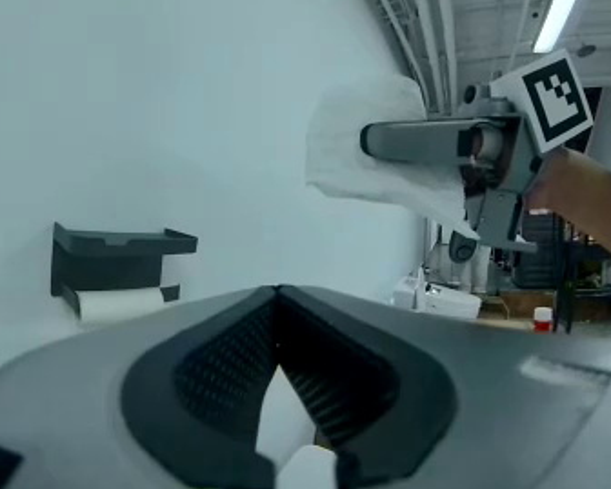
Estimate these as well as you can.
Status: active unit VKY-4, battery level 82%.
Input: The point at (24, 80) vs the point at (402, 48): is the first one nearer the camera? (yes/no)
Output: yes
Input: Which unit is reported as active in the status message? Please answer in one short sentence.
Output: The active unit is VKY-4.
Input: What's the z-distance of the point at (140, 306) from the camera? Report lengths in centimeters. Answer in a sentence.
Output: Relative to the camera, the point at (140, 306) sits at a depth of 29.8 centimeters.
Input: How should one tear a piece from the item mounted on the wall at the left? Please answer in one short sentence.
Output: Pull the free end gently while steadying the mount, so that it is not wrenched from the wall.
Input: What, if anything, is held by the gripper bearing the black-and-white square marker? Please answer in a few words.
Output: A thin, white, crumpled sheet.
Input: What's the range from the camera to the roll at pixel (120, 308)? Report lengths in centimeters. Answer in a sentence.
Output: The distance from the camera to the roll at pixel (120, 308) is 27.8 centimeters.
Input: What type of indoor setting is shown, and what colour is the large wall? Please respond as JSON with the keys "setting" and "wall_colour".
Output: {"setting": "workshop or laboratory", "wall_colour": "white"}
